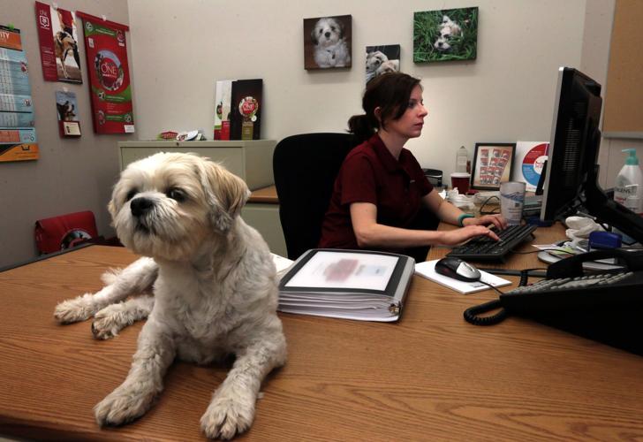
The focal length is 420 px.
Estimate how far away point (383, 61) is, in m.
2.746
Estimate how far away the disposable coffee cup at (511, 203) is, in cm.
163.6
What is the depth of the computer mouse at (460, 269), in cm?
103.4
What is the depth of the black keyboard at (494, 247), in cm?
127.3
